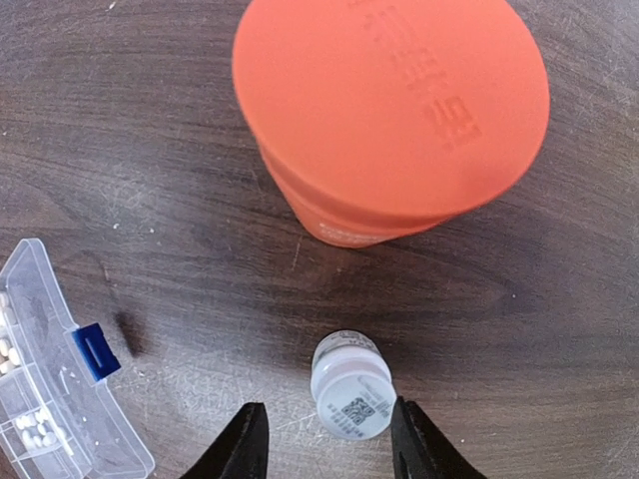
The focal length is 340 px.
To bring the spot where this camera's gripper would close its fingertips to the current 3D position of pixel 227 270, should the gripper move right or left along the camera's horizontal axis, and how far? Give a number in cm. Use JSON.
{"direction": "left", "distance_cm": 4.5}

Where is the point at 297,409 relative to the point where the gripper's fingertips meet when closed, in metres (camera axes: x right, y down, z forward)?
(-0.014, 0.026, 0.052)

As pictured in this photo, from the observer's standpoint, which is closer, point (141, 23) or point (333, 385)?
point (333, 385)

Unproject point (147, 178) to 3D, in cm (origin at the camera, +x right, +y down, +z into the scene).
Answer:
(-8.7, -2.9, 15.0)

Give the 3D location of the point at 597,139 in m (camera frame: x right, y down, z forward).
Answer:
(0.166, -0.059, 0.154)

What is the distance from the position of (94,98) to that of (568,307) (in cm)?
28.9

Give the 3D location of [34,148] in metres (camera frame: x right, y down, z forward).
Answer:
(-0.179, -0.055, 0.151)

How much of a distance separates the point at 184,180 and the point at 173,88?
2.04 inches

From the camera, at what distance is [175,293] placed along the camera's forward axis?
0.481 ft

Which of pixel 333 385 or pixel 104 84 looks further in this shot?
pixel 104 84

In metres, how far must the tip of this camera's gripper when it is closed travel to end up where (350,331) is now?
0.054

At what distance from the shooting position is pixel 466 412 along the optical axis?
144mm

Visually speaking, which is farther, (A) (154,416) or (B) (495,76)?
(A) (154,416)

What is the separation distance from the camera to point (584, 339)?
147mm

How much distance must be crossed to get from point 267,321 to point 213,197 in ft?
0.202

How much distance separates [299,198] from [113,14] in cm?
21.3

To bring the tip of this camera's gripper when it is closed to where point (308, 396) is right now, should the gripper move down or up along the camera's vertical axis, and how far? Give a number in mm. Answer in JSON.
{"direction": "down", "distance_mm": 19}

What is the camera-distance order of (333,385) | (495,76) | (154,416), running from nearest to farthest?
(495,76) < (333,385) < (154,416)

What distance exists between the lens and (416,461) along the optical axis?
0.070 meters

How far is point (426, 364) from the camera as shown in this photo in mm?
146

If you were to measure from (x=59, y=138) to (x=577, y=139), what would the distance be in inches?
11.94

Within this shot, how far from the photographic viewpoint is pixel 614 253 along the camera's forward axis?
15.0cm

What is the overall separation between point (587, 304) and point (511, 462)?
0.099m

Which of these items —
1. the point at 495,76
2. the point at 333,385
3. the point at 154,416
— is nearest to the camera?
the point at 495,76

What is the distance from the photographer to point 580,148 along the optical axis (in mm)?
153

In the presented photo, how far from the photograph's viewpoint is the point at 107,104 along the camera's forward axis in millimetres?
152

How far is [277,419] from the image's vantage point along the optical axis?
143 millimetres
